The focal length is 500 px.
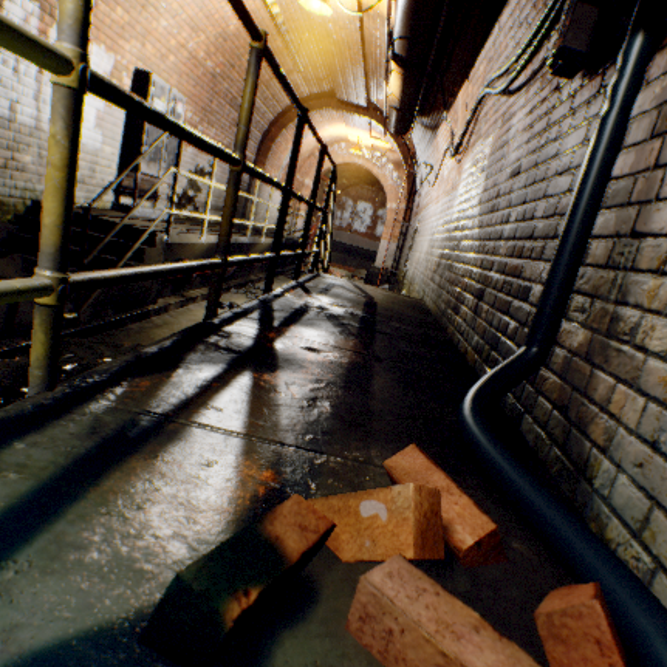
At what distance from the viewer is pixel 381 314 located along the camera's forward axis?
4.02 metres

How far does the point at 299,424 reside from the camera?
141 cm

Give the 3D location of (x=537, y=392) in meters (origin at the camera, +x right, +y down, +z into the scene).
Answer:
(0.75, 0.22, 1.73)

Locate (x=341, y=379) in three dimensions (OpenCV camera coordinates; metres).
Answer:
(0.04, 0.19, 1.95)

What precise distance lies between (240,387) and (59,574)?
92 centimetres

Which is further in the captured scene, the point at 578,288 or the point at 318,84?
the point at 318,84

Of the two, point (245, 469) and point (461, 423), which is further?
point (461, 423)

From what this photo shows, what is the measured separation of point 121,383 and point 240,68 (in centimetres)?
1027

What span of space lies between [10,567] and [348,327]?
98.7 inches

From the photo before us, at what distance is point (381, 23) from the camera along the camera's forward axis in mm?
8237

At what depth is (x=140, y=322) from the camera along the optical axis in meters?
5.89

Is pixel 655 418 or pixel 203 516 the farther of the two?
pixel 655 418

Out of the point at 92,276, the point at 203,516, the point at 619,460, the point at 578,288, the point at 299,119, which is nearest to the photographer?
the point at 203,516

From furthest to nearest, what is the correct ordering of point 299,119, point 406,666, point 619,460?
point 299,119
point 619,460
point 406,666

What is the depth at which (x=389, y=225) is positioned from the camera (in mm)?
20173

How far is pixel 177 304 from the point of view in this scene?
693 cm

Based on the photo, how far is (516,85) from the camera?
3.45 meters

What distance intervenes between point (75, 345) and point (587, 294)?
407 centimetres

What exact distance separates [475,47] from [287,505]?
546cm

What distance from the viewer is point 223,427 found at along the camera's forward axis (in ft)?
4.20

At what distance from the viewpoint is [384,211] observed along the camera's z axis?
34.7 metres

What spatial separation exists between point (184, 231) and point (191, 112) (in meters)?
3.34

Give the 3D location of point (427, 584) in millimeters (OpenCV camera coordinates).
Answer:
(138, 365, 678)
